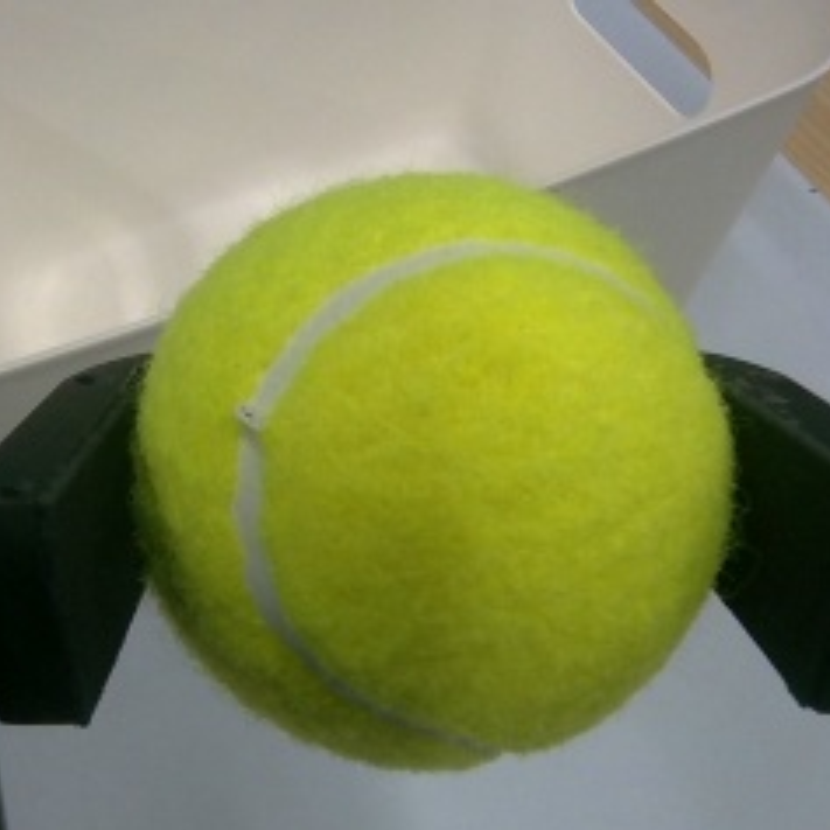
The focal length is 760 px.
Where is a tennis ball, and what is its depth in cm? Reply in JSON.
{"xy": [432, 436], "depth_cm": 6.8}
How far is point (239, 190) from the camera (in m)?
0.351
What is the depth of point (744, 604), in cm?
9.0
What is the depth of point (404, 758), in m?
0.079
